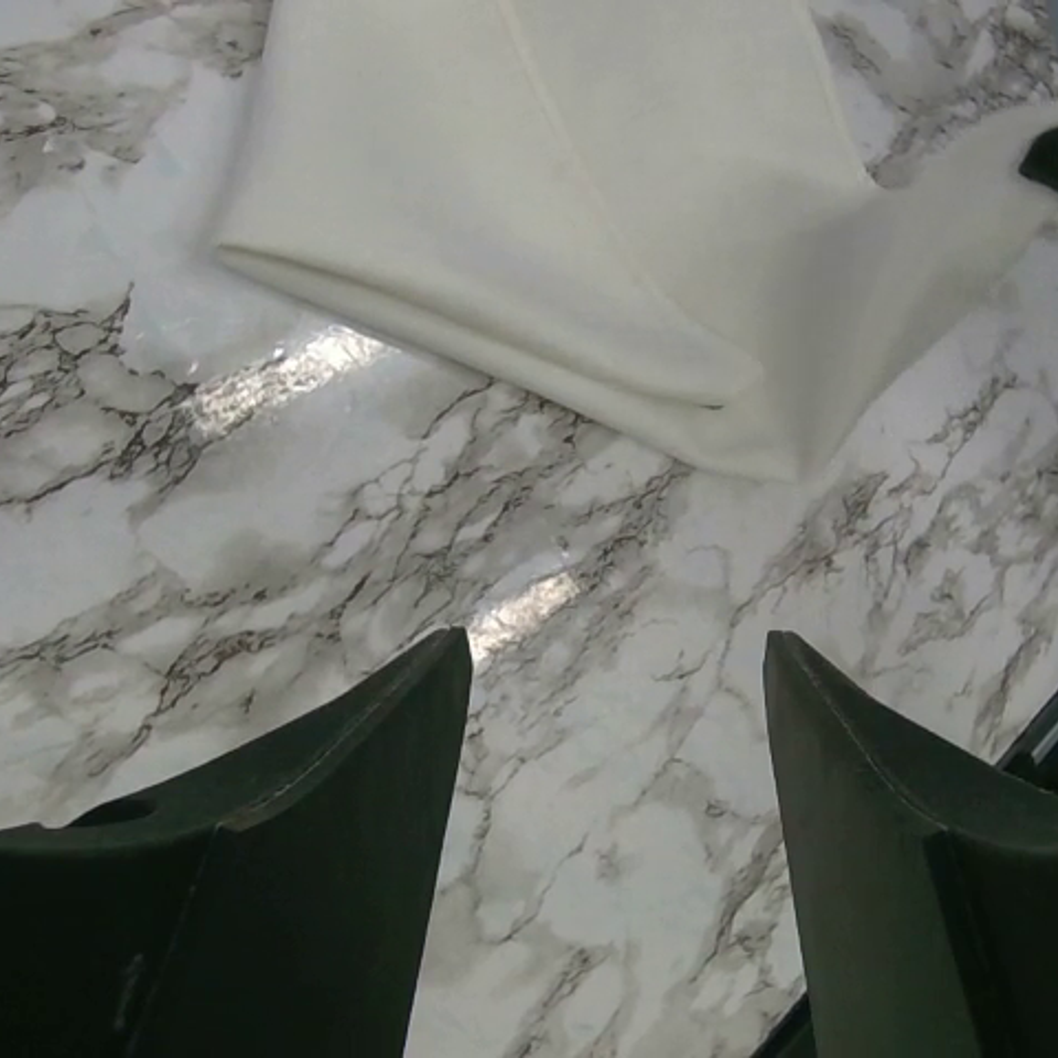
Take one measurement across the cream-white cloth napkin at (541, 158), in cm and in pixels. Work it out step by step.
True span ≈ 25.2 cm
Edge pixels: (266, 60), (963, 310)
Span in pixels = √((963 - 266)² + (310 - 60)²) = 740 px
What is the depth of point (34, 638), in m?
0.256
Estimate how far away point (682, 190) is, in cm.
39.2
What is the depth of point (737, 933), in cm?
41.9
